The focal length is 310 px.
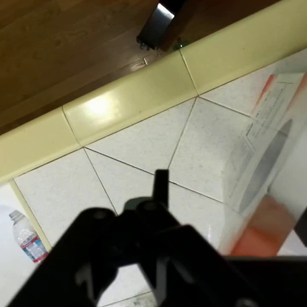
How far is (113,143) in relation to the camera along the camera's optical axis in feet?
1.268

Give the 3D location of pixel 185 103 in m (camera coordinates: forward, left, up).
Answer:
(0.361, -0.037, 0.058)

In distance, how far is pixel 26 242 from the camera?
23.19 inches

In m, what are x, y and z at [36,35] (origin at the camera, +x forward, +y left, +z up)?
(1.286, 0.471, 0.478)

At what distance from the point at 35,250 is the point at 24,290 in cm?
55.7

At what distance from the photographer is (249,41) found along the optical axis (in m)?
0.330

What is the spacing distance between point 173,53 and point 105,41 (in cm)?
97.7

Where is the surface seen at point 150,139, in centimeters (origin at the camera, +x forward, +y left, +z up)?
(37.8, 0.4, 1.7)

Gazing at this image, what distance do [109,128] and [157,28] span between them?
852mm

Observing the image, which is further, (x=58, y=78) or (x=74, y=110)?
(x=58, y=78)

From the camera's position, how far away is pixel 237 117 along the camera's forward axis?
1.163ft

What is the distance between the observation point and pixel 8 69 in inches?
52.87

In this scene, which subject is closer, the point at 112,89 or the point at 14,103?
the point at 112,89

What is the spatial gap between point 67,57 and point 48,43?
3.70 inches

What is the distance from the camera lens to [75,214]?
1.377 feet

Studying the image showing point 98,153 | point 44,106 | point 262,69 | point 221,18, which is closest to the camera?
point 262,69

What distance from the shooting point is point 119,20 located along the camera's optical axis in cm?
121.3

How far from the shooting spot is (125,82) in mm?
360

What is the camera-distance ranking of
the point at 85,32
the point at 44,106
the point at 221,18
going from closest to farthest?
the point at 221,18 < the point at 85,32 < the point at 44,106

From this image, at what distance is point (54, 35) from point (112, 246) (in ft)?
4.334

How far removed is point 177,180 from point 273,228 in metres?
0.248

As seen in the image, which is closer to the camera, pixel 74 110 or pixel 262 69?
pixel 262 69

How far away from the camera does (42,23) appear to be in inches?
50.00
